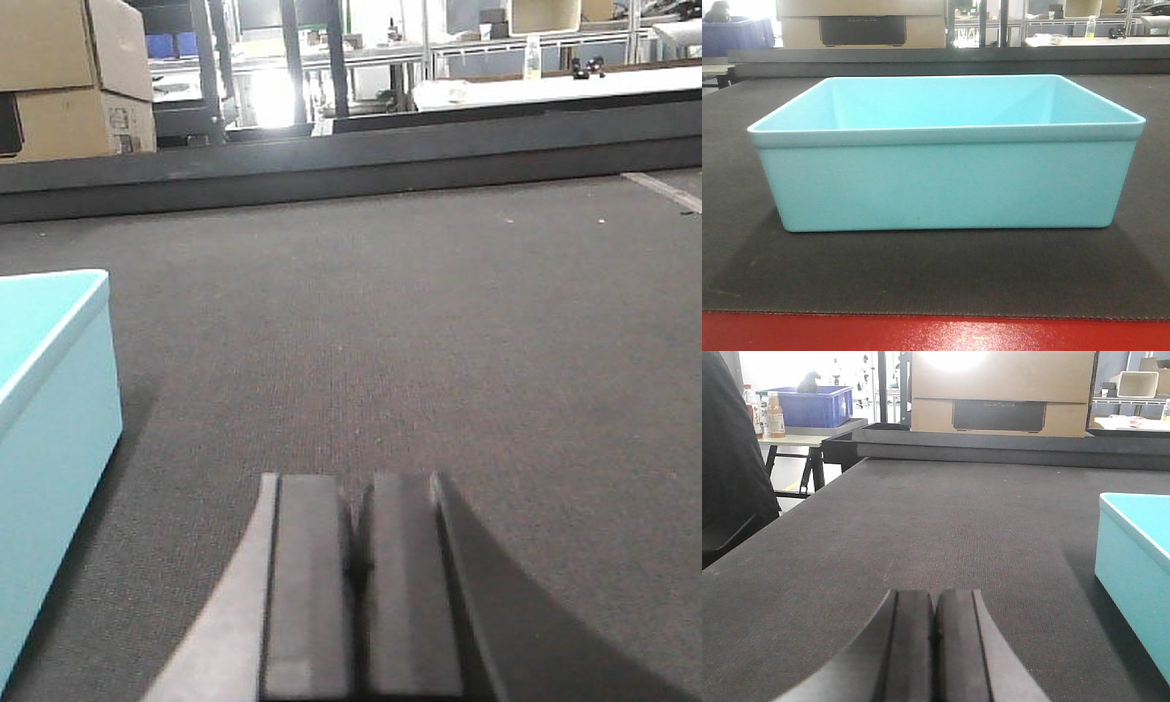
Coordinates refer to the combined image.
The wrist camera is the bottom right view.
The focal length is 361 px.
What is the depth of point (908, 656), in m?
0.082
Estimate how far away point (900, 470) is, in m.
0.904
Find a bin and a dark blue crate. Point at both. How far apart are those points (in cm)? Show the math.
Bin: pixel (1135, 571), depth ≈ 34.2 cm
Dark blue crate: pixel (812, 406), depth ≈ 141.9 cm
Gap across the image ≈ 78.5 cm
Depth gap = 141.9 − 34.2 = 107.7 cm
Distance = √(gap across the image² + depth gap²) = √(78.5² + 107.7²) = 133.3 cm
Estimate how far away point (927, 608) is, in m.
0.098
